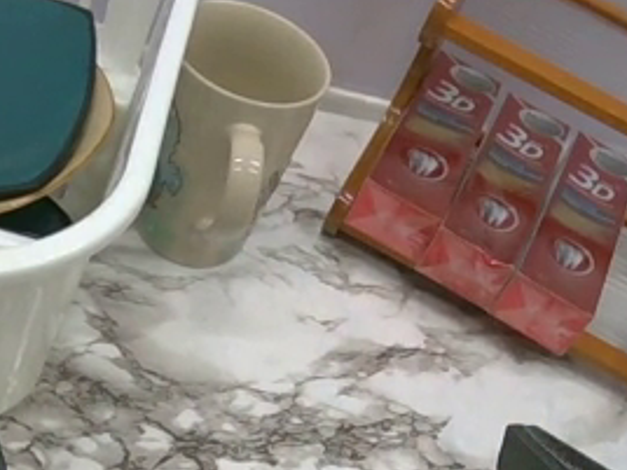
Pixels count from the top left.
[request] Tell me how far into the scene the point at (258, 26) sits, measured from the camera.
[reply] Approx. 544mm
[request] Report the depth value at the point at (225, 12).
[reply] Approx. 539mm
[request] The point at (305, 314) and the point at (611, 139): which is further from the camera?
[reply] The point at (611, 139)
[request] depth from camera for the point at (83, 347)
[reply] Approx. 508mm
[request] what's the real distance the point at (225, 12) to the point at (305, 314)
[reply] Approx. 188mm
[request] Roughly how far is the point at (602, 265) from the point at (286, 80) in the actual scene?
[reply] Approx. 244mm
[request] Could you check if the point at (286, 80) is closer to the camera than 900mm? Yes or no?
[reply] Yes
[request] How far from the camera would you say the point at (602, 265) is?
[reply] Approx. 613mm
